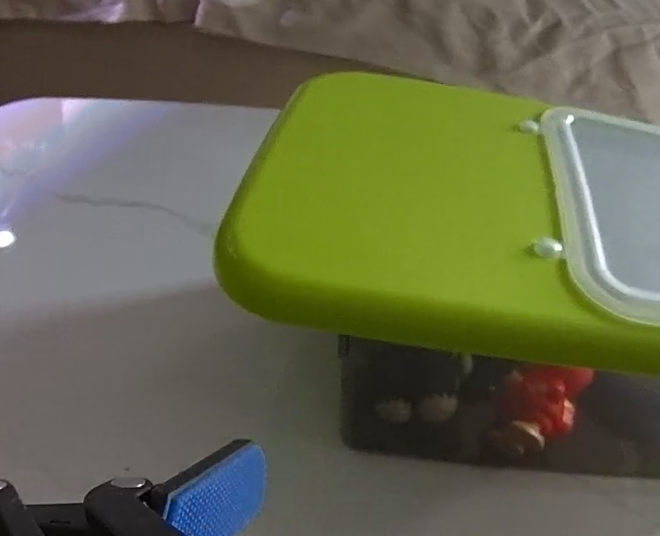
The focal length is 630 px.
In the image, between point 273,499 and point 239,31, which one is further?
point 239,31

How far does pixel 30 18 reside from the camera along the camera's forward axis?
1.04 metres

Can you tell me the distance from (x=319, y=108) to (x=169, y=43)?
2.502 ft

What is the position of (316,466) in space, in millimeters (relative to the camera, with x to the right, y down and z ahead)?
(-11, 123, 388)

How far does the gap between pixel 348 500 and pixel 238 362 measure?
0.415ft

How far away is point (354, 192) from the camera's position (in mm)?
338

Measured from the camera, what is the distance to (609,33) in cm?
96.3

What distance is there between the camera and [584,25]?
0.97 m

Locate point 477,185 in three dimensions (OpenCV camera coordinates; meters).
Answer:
(0.081, -0.046, 0.349)

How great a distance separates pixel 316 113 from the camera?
0.40 metres

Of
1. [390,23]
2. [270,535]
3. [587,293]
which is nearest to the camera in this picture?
[587,293]

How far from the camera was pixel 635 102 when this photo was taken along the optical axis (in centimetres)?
100.4

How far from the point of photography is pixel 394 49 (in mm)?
1017

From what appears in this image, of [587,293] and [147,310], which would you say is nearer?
[587,293]

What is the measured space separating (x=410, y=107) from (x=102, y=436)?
0.968 ft

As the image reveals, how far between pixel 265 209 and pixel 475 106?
18.2cm

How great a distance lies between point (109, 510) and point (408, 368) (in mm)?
264

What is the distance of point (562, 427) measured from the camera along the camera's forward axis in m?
0.37

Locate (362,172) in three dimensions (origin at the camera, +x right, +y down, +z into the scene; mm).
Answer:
(17, -53, 353)

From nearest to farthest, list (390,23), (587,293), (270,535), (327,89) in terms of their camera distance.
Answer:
1. (587,293)
2. (270,535)
3. (327,89)
4. (390,23)

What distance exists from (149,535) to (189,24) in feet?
3.50

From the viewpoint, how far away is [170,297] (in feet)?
1.59

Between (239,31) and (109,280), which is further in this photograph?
(239,31)
